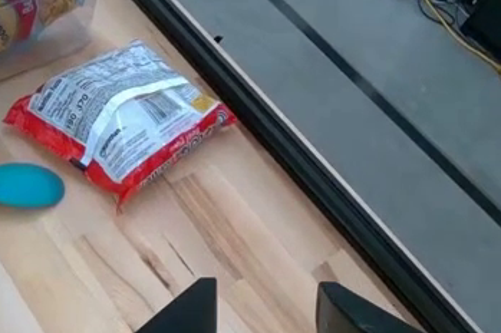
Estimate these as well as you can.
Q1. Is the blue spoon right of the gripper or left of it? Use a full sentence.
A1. Relative to the end effector, the blue spoon falls on the left.

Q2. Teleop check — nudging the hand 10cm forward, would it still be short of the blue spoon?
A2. yep

